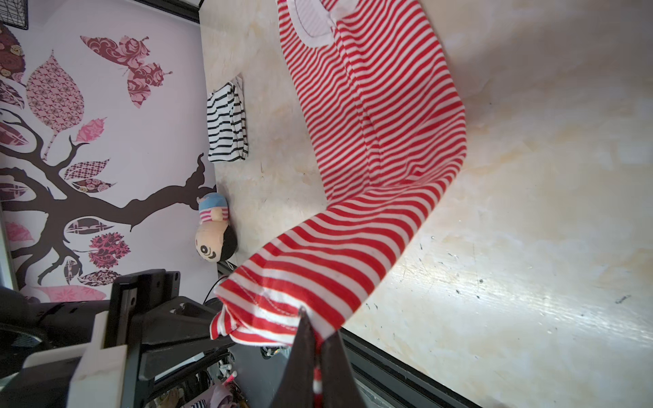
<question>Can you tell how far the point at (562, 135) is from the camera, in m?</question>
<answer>About 0.169 m.</answer>
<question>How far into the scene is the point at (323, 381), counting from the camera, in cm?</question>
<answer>6.1 cm or so.</answer>
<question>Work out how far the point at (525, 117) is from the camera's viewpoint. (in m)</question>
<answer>Approximately 0.182 m.</answer>
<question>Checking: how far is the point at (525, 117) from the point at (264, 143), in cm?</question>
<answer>Looks like 40.7 cm.</answer>
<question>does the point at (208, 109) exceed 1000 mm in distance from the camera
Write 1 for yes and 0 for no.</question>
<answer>0</answer>
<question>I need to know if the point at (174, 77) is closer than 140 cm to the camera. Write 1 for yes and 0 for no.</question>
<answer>1</answer>
